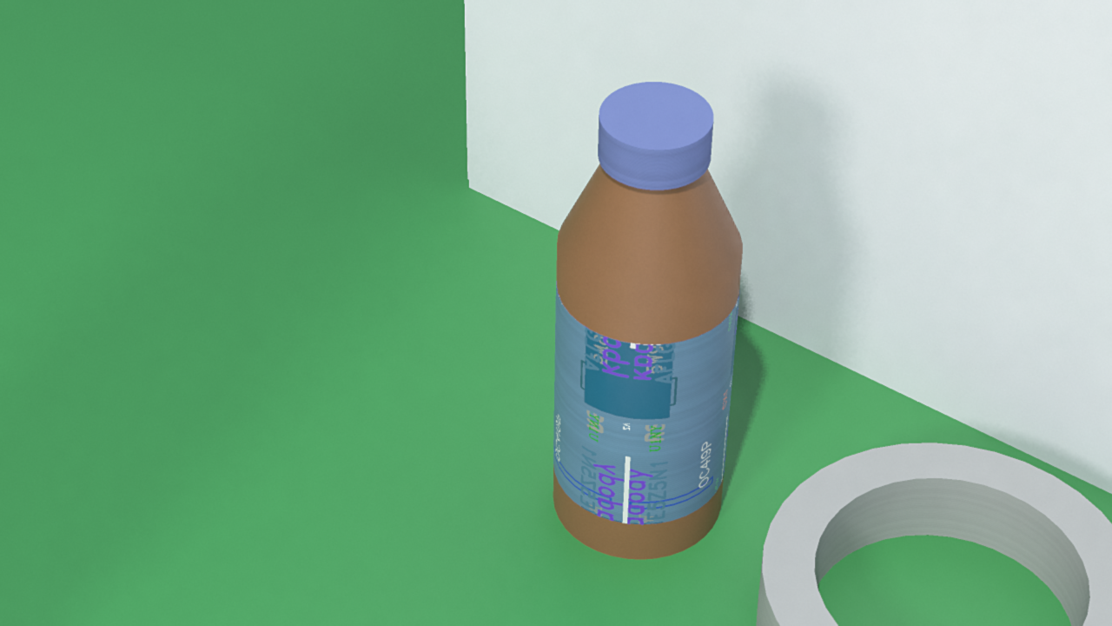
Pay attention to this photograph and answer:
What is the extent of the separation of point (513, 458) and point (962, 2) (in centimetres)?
19.4

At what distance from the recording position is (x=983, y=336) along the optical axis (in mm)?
684

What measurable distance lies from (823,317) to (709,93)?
0.270 feet

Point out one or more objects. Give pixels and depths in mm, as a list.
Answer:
- bottle [645, 331]: 606 mm

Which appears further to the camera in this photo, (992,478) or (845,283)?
(845,283)

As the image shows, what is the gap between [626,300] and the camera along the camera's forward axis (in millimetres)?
600

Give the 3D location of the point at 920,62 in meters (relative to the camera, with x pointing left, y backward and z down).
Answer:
(-0.103, -0.643, -0.071)

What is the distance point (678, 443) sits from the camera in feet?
2.086

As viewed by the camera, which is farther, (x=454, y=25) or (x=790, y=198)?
(x=454, y=25)

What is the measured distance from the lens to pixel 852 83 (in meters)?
0.662

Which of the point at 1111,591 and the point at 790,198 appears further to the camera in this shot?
the point at 790,198

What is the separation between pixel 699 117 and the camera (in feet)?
1.933

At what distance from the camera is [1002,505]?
2.156 feet

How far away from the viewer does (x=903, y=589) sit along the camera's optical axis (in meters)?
0.657

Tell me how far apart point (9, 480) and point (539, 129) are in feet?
0.682

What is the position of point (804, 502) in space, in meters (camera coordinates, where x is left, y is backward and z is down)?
(-0.071, -0.650, 0.054)

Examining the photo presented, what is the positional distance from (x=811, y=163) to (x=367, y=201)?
0.576ft

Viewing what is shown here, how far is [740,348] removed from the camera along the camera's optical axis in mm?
735
